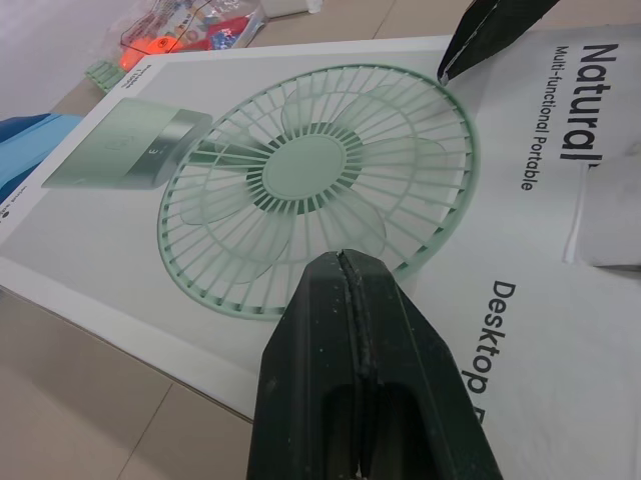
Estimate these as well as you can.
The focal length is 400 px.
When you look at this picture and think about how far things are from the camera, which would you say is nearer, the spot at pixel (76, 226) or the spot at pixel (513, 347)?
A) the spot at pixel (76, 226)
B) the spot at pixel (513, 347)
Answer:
B) the spot at pixel (513, 347)
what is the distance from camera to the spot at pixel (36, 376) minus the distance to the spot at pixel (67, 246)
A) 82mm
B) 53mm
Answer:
A) 82mm
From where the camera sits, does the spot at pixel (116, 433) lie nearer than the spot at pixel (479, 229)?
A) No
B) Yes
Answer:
A) No
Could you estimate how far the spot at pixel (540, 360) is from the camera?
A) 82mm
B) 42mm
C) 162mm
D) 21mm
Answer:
A) 82mm
